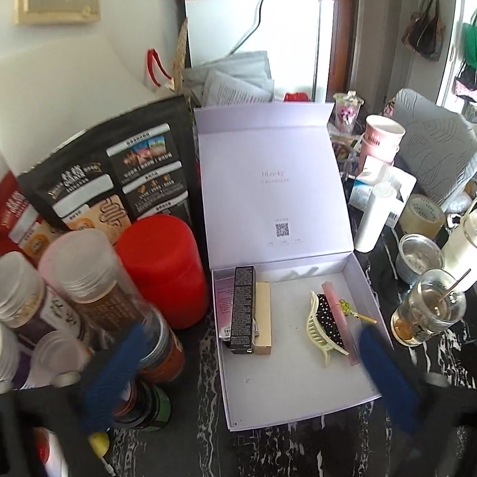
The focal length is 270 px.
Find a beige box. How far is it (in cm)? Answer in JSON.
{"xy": [263, 318], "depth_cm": 34.8}
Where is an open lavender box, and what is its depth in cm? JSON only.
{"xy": [284, 382], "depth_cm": 32.4}
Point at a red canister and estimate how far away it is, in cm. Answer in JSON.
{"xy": [163, 265], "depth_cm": 27.7}
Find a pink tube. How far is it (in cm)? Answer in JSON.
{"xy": [338, 318], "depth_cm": 35.1}
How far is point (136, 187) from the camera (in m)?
0.320
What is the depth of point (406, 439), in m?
0.251
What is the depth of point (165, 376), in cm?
29.9
